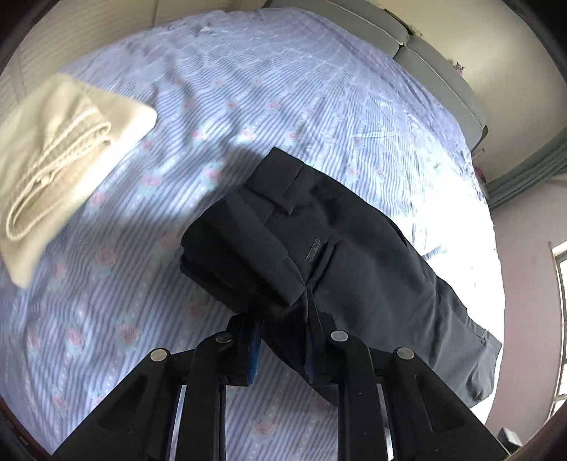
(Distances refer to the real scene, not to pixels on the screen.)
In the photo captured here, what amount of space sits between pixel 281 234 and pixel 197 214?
0.075 m

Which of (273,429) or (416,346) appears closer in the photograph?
(273,429)

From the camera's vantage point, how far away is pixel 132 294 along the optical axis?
139mm

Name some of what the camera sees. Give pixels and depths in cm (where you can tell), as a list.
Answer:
- folded black fabric pants (319,248): 18.8 cm
- folded cream towel (60,159)
- striped blue floral bedsheet (212,106): 23.2 cm

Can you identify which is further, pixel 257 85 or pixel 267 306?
pixel 257 85

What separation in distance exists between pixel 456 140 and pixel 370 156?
102.3 cm

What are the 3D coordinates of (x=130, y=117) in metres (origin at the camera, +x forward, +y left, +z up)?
(0.159, 0.156, 0.128)

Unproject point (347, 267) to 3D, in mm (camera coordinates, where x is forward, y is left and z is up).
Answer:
(194, -61, -24)

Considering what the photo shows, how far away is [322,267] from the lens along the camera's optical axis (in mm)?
185

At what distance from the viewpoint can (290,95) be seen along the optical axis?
0.990 feet

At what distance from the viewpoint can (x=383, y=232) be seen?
220mm

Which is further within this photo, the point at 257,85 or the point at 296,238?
the point at 257,85

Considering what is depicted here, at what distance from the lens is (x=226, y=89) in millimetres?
254

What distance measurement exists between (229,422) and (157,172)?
0.232m

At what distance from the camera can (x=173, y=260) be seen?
6.32 inches

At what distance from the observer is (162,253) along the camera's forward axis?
159 millimetres

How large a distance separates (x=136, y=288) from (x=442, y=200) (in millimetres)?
574

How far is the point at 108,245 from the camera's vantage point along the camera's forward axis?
0.466ft
